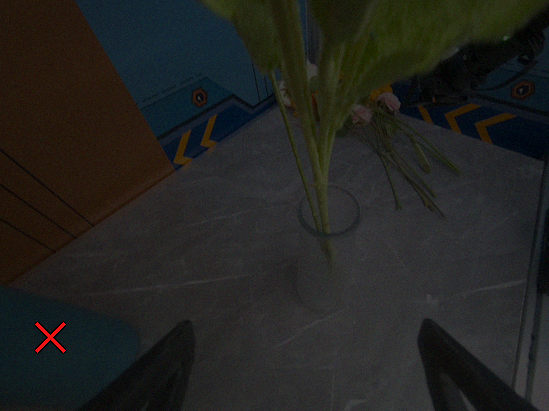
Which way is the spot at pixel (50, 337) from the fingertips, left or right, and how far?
Just about 10 inches left.
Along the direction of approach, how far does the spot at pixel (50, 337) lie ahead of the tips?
It's 4 inches.
